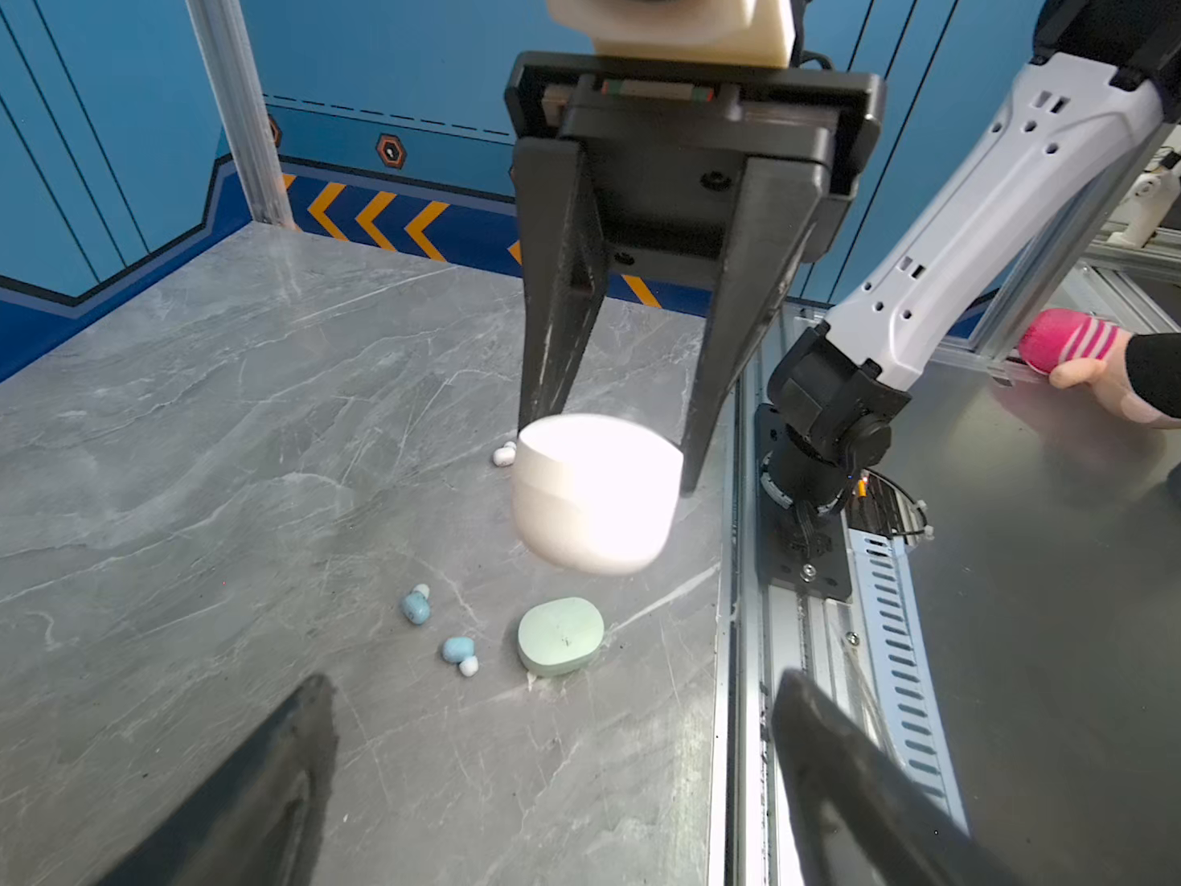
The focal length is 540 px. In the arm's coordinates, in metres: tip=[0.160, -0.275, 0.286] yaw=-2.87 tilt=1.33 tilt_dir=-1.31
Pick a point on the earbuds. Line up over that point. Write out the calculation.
Earbuds: pixel (459, 651)
Spot straight below the gripper: below the picture
Offset right in the picture ≈ -0.045 m
Offset up in the picture ≈ 0.134 m
Picture right, in the arm's axes = (cos(yaw), sin(yaw)) = (cos(-2.87), sin(-2.87)) = (-0.963, -0.268)
Picture up, in the arm's axes = (-sin(yaw), cos(yaw)) = (0.268, -0.963)
Move = offset right × picture right + offset up × picture up = -0.045 × (-0.963, -0.268) + 0.134 × (0.268, -0.963) = (0.079, -0.117) m
New position = tip + move = (0.160, -0.275) + (0.079, -0.117) = (0.239, -0.392) m
Distance to move = √(0.079² + (-0.117)²) = 0.141 m
Lined up before the move (within 0.02 m)? 0.141 ≥ 0.02, so no
